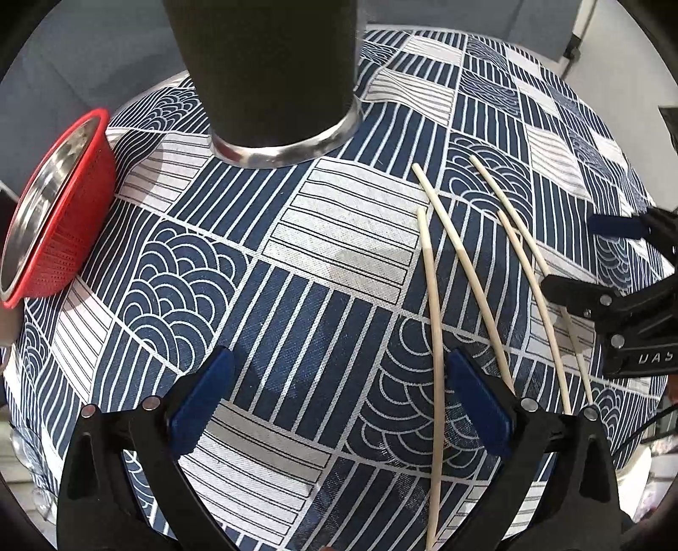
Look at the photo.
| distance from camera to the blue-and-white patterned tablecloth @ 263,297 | 12 cm |
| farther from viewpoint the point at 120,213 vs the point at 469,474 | The point at 120,213 |
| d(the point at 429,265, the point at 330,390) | 8 cm |
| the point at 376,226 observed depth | 13 cm |
